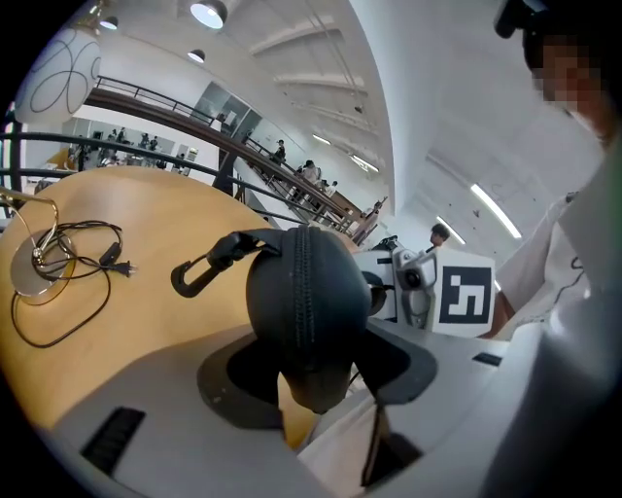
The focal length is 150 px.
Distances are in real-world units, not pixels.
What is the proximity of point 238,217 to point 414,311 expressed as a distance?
0.675m

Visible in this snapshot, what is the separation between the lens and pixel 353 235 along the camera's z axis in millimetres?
2665

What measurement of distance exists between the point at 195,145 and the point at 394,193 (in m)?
6.054

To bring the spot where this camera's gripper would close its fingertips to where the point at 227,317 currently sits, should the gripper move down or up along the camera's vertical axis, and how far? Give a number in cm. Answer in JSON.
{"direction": "down", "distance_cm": 9.4}

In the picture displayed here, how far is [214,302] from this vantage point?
27.4cm

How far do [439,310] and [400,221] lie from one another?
5.704 metres

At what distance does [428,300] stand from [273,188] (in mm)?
5124

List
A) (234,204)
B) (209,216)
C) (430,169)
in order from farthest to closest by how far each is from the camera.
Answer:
1. (430,169)
2. (234,204)
3. (209,216)

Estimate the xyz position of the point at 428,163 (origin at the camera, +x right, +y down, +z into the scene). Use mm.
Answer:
(2859, -2108, 2795)

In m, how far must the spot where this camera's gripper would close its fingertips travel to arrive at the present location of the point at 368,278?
0.067

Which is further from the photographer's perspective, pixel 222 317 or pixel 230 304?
pixel 230 304

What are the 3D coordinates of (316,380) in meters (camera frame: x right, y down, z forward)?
(0.002, 0.073, 0.065)

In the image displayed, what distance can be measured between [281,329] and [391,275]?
0.420 ft

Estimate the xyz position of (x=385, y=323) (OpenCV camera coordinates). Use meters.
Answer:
(0.040, 0.042, 0.072)

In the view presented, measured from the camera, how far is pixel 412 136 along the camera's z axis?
1715 mm

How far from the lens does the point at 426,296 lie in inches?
4.65

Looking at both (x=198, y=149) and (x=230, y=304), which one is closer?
(x=230, y=304)

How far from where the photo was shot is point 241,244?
2.80 inches

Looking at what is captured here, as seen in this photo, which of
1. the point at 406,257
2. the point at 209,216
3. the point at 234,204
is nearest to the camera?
the point at 406,257

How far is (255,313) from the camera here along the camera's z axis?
62 millimetres

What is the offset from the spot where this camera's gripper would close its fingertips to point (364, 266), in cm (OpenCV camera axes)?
(4.6, -3.4, 3.8)

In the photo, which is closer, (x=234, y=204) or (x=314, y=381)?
(x=314, y=381)

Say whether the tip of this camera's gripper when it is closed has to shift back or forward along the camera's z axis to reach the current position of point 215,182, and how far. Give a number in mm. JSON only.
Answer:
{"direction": "forward", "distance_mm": 683}

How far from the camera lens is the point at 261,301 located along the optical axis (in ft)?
0.199

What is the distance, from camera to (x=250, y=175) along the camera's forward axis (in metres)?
4.440

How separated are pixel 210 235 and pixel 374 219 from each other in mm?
2579

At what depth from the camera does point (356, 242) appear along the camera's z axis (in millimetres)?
2655
